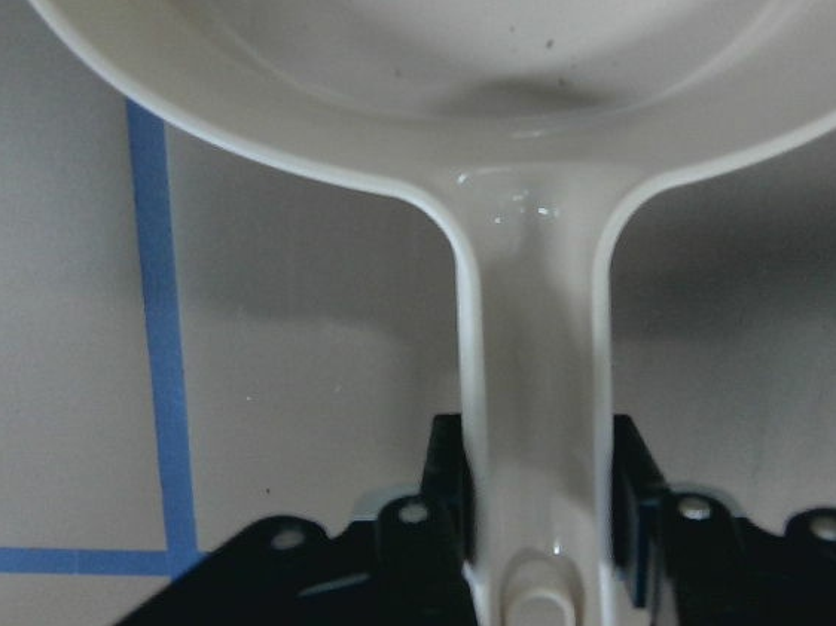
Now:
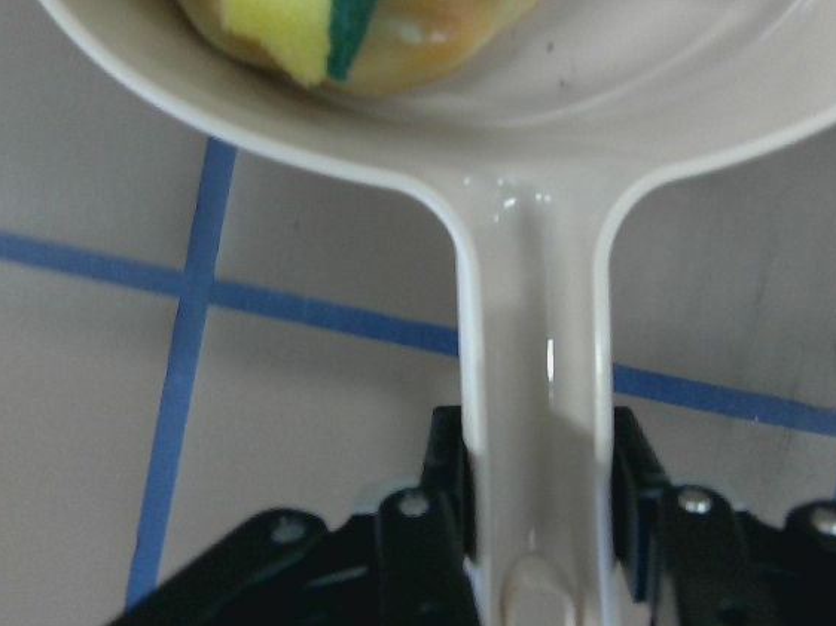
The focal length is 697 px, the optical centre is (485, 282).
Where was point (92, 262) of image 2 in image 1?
[71, 557]
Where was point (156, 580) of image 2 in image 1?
out of view
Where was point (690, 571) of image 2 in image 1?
on the gripper
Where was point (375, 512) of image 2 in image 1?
on the gripper
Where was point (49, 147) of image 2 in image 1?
out of view
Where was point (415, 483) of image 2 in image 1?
on the gripper
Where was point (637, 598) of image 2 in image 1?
on the gripper
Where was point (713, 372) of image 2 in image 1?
hidden
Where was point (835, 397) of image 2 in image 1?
out of view
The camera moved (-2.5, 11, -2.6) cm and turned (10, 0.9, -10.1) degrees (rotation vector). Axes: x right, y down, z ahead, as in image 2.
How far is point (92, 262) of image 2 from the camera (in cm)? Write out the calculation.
Match in image 1: (71, 557)
Lens distortion: small
Corrected for the turn = (71, 557) rotated by (-10, -0.9, 10.1) degrees = (-35, 624)
Shift in y = 624 - 262 = 362 px
Pixels from centre = 624 - 282 = 342 px
Depth = (focal length · move down - pixels from centre · move ahead) / shift = (697 · 11 - 342 · (-2.6)) / 362 = (7667 - (-889.2)) / 362 = 8556.2 / 362 = 23.6 cm
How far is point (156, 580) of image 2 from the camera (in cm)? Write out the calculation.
Match in image 1: out of view, so can't triangulate
Depth by eye ≈ 24.5 cm
